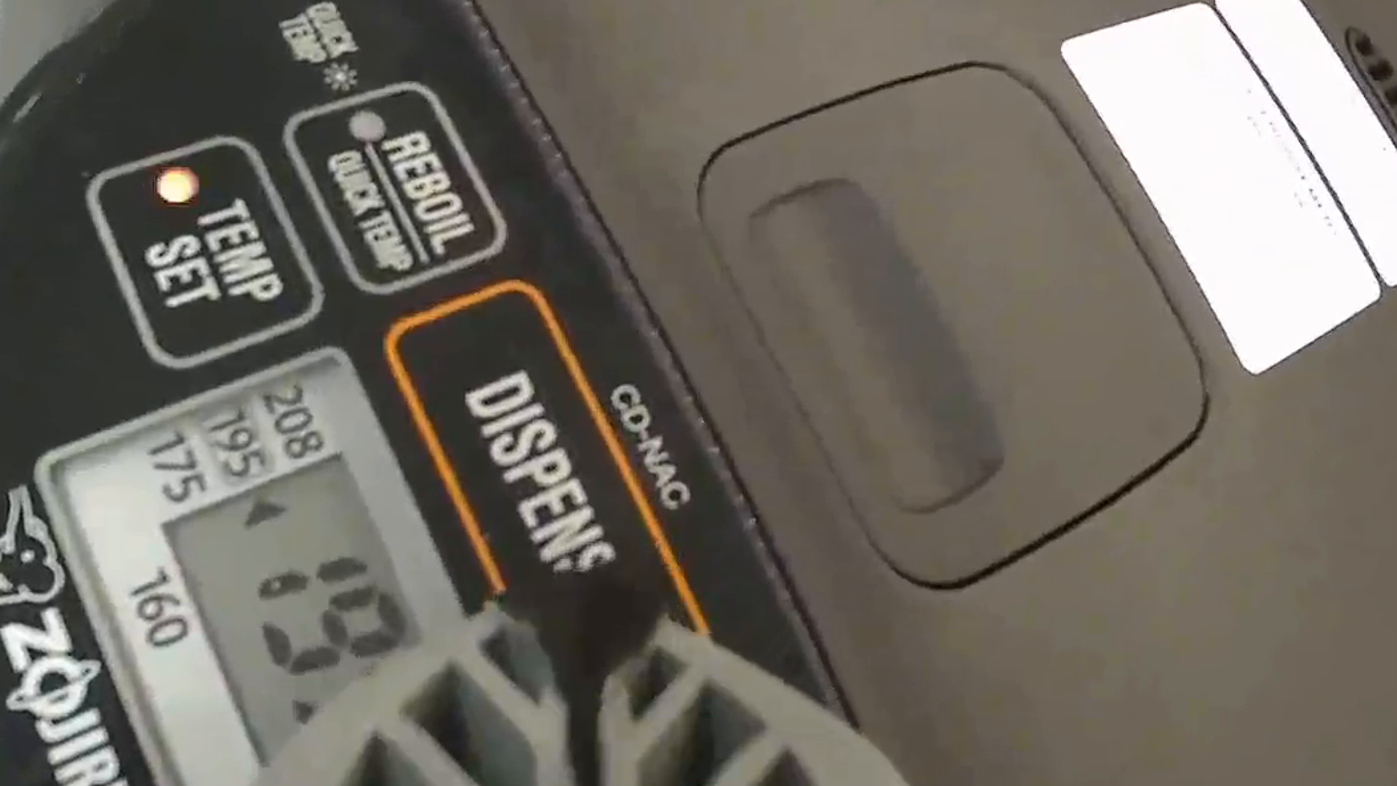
(1) How far away from the viewer does the button seen at (197, 234) sit? (Unit: inches) Answer in JSON.
Solution: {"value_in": 5.2}
(2) To grasp the button seen at (197, 234), what opening width is needed? (Unit: inches) Answer in JSON.
Solution: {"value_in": 0.7}
